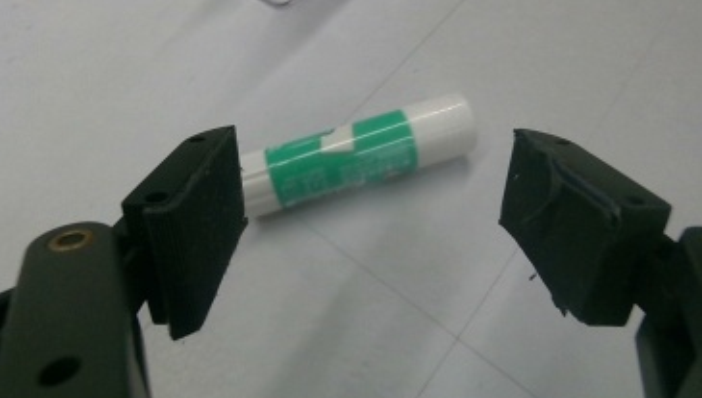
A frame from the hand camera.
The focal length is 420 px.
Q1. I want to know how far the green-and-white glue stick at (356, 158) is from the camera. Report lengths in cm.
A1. 16.0 centimetres

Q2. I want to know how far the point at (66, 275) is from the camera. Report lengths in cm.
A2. 6.5 centimetres

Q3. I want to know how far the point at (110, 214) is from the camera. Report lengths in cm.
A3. 18.2 centimetres

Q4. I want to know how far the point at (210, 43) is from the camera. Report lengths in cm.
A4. 22.6 centimetres

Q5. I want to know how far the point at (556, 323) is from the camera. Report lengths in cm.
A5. 14.6 centimetres

